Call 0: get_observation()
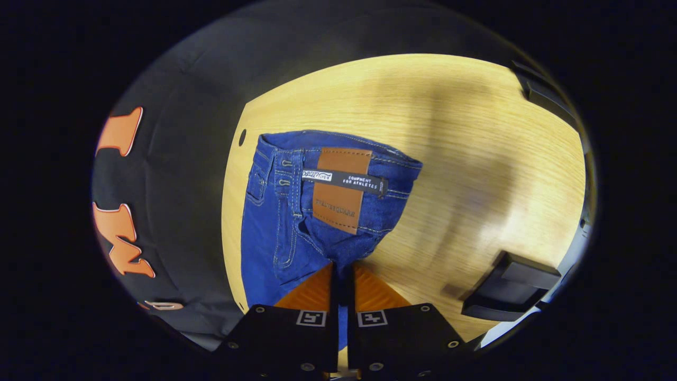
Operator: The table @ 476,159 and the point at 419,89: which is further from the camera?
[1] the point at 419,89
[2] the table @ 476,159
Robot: [1]
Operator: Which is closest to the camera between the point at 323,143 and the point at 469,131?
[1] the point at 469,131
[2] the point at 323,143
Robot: [1]
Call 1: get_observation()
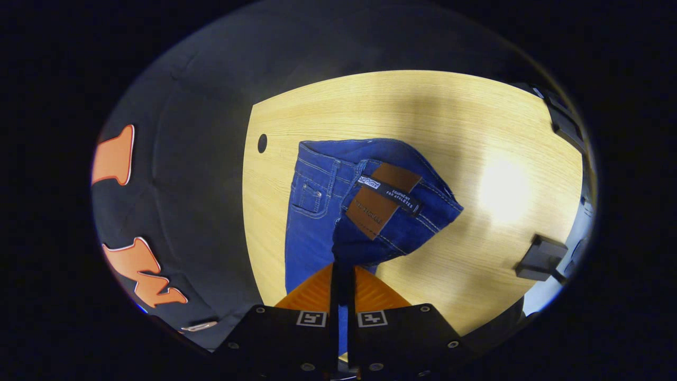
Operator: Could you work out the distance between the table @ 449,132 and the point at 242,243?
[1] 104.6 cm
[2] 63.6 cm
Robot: [2]
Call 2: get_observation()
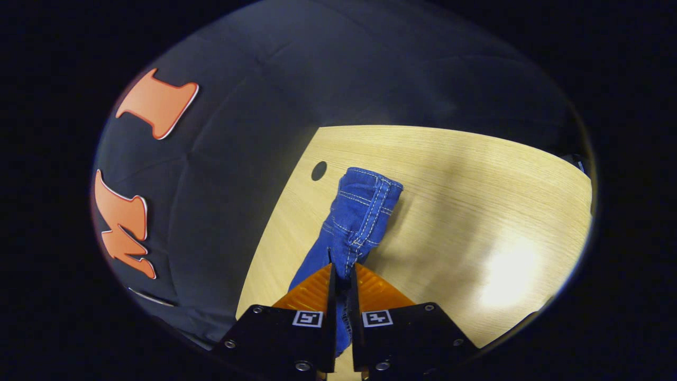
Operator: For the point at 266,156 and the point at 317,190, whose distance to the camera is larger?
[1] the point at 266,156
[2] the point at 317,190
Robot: [1]
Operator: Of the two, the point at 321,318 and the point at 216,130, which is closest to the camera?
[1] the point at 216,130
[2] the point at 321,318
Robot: [2]
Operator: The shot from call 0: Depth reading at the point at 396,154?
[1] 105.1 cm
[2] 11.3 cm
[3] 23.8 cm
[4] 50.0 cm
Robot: [2]
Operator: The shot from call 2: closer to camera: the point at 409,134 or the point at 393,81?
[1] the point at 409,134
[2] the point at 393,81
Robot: [1]
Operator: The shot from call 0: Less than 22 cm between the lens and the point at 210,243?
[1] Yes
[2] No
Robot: [2]
